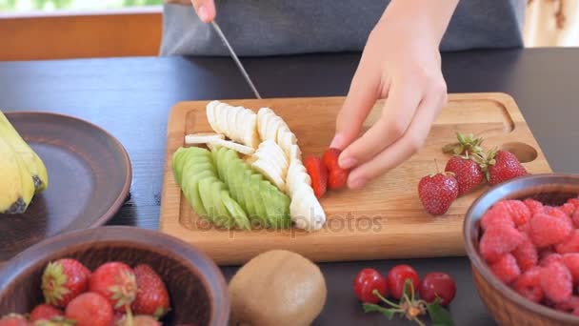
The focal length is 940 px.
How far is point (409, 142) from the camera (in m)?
0.655
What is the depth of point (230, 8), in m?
0.823
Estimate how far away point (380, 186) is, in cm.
69.2
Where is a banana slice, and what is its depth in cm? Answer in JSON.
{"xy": [231, 146], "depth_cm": 70.9}
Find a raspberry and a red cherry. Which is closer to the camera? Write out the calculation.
Raspberry: at (499, 242), depth ≈ 53.7 cm
Red cherry: at (369, 285), depth ≈ 59.4 cm
Compare the depths: 53.7 < 59.4
Closer: raspberry
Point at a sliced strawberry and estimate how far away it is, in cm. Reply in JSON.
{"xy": [317, 174], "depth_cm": 67.2}
